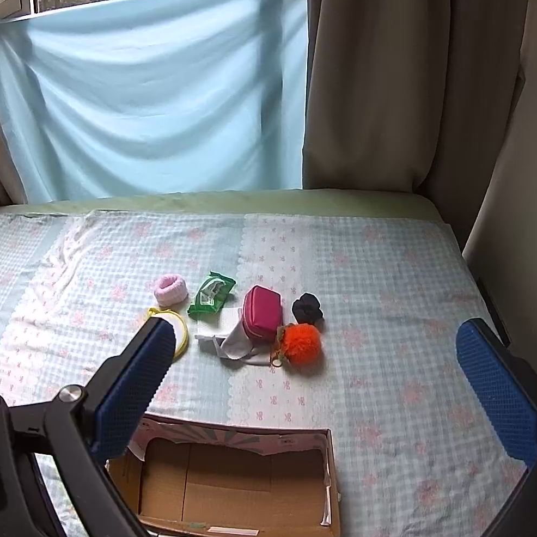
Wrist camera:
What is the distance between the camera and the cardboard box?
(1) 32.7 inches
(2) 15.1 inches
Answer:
(2) 15.1 inches
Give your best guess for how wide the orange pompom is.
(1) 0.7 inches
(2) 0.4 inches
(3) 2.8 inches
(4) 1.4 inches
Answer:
(3) 2.8 inches
